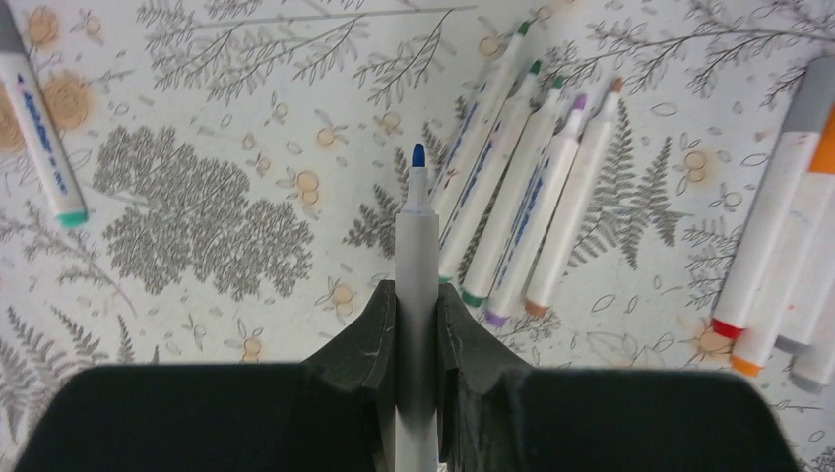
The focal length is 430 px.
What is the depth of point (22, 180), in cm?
23.7
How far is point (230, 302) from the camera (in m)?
0.230
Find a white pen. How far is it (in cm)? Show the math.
Pixel: (578, 191)
Endpoints: (532, 315), (619, 77)
Size in pixels = sqrt((619 - 532)^2 + (315 - 77)^2) = 253 px
Actual size: about 11.4 cm
Depth = focal length * actual size / size in pixels = 430 * 11.4 / 253 = 19.4 cm
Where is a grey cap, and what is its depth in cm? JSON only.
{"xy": [812, 100], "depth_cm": 17.4}
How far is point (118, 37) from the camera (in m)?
0.218
